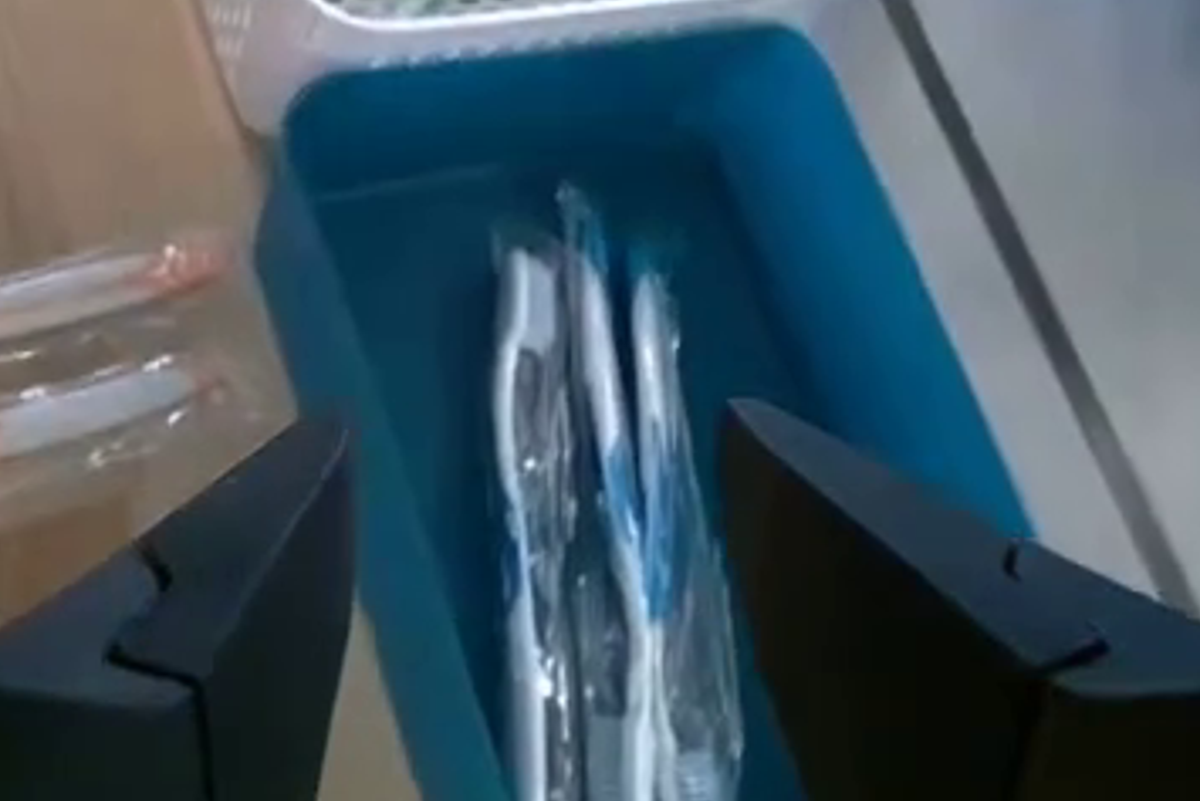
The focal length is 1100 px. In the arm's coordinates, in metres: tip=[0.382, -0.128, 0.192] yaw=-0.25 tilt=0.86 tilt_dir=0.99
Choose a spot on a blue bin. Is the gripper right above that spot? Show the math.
Blue bin: pixel (833, 353)
Going straight down, the gripper lands at: (217, 635)
Offset right in the picture ≈ 0.192 m
Offset up in the picture ≈ 0.096 m
Picture right, in the arm's axes = (cos(yaw), sin(yaw)) = (cos(-0.25), sin(-0.25)) = (0.969, -0.247)
Picture up, in the arm's axes = (-sin(yaw), cos(yaw)) = (0.247, 0.969)
Move = offset right × picture right + offset up × picture up = 0.192 × (0.969, -0.247) + 0.096 × (0.247, 0.969) = (0.210, 0.046) m
Target = tip + move = (0.382, -0.128) + (0.210, 0.046) = (0.592, -0.082) m
Distance to move = √(0.210² + 0.046²) = 0.215 m
Lined up (within 0.02 m)? 0.215 ≥ 0.02, so no
